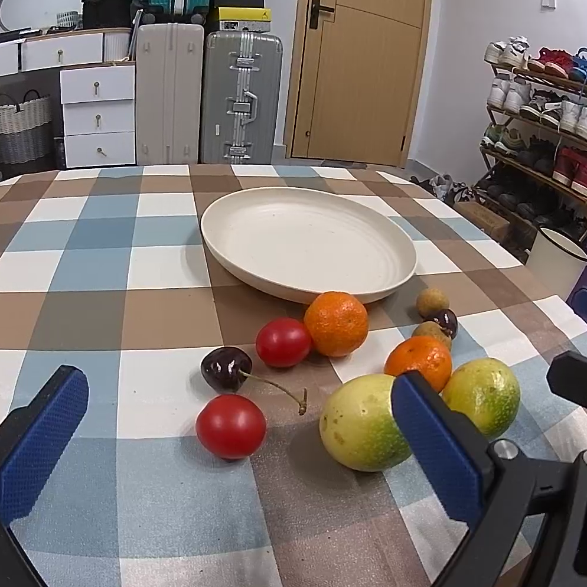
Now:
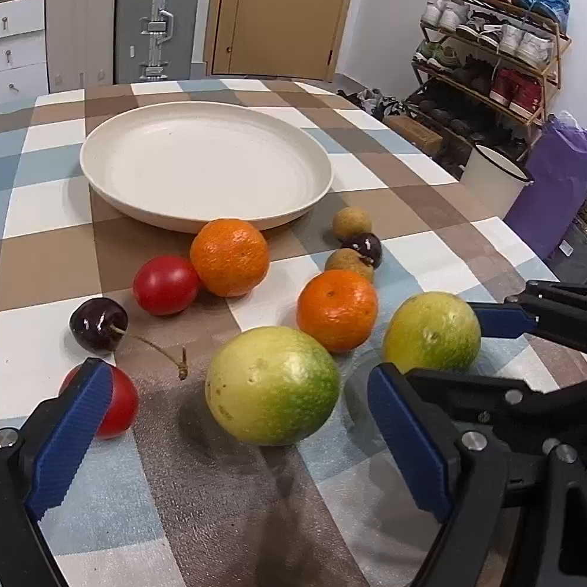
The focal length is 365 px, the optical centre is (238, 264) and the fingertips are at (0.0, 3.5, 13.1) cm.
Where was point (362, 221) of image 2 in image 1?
[441, 299]
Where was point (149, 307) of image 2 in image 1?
[269, 359]
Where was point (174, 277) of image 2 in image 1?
[292, 336]
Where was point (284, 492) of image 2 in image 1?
[373, 513]
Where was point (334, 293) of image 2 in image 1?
[413, 349]
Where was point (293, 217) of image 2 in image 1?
[383, 295]
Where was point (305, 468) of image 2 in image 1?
[391, 494]
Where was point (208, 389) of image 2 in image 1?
[324, 422]
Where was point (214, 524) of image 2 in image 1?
[313, 537]
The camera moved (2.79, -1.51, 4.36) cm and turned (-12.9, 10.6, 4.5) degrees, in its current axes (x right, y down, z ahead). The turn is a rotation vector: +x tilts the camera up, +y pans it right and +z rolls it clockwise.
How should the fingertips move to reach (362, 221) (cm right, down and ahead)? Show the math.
Match in image 1: (441, 299)
Lens distortion: too large to triangulate
Depth: about 25.9 cm
Right of the camera: about 9.3 cm
Down from the camera: about -3.2 cm
Offset = (right, down, depth) - fingertips = (9.3, -3.2, 25.9) - (0.0, 3.5, 13.1) = (9.3, -6.7, 12.8) cm
Between the fingers? no
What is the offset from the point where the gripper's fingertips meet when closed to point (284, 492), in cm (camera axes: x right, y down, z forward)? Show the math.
Match in image 1: (373, 513)
Lens distortion: too large to triangulate
Depth: about 14.2 cm
Right of the camera: about 2.1 cm
Down from the camera: about 10.4 cm
Offset = (right, down, depth) - fingertips = (2.1, 10.4, 14.2) - (0.0, 3.5, 13.1) = (2.1, 6.9, 1.1) cm
Between the fingers? no
